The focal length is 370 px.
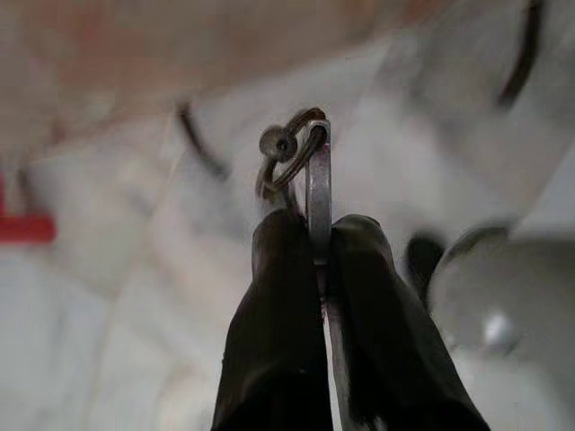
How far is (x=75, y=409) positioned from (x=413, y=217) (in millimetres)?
832

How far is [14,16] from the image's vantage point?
0.215 meters

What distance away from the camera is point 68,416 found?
0.808 m

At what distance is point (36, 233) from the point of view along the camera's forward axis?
75.6 cm

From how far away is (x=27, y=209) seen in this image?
2.667 ft

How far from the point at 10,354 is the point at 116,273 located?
34.8 centimetres

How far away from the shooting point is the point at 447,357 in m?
0.066

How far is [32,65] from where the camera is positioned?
269 millimetres

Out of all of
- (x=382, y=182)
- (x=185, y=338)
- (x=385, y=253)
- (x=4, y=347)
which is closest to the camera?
(x=385, y=253)

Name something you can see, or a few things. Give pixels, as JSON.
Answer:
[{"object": "key ring", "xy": [293, 149]}]

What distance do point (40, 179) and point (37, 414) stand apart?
21.11 inches

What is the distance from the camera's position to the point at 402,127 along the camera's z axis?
0.606 m

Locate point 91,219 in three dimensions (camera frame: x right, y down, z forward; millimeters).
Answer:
(-429, 14, 779)

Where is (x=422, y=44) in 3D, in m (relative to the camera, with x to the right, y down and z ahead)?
(0.214, -0.275, 0.590)

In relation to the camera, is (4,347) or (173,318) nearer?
(173,318)

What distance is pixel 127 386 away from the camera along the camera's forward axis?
2.511 ft

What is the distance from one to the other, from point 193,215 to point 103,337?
1.136 feet
